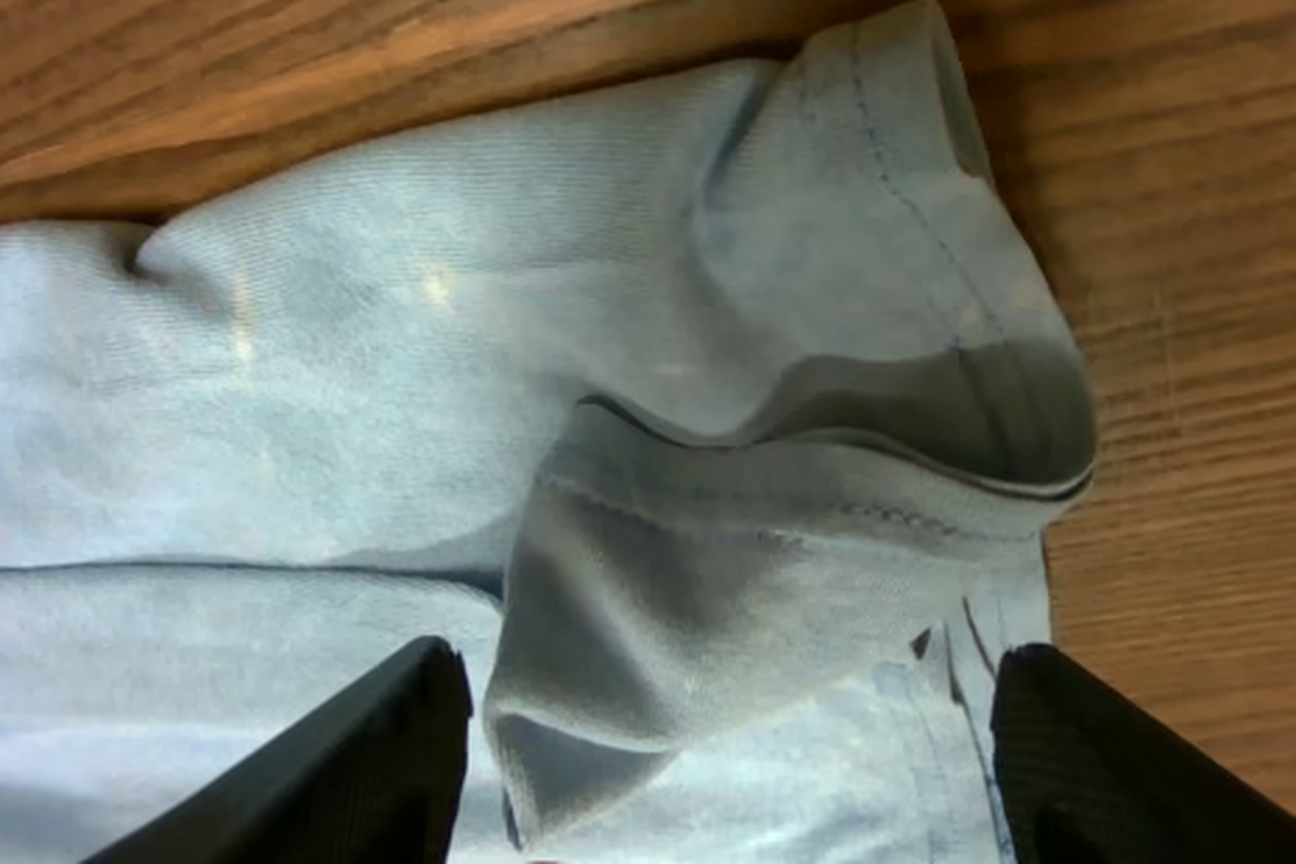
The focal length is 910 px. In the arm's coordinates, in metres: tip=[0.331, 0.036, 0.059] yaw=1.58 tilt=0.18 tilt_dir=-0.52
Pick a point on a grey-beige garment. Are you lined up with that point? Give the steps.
Grey-beige garment: pixel (583, 388)
Going straight down, the gripper lands at: (762, 380)
Offset right in the image ≈ -0.030 m
Offset up in the image ≈ -0.008 m
Image right, in the arm's axes = (cos(yaw), sin(yaw)) = (cos(1.58), sin(1.58)) = (-0.009, 1.000)
Image up, in the arm's axes = (-sin(yaw), cos(yaw)) = (-1.000, -0.009)
Move = offset right × image right + offset up × image up = -0.030 × (-0.009, 1.000) + (-0.008) × (-1.000, -0.009) = (0.008, -0.030) m
New position = tip + move = (0.331, 0.036) + (0.008, -0.030) = (0.339, 0.006) m
Distance to move = √(0.008² + (-0.030)²) = 0.031 m
Lined up (within 0.02 m)? 0.031 ≥ 0.02, so no
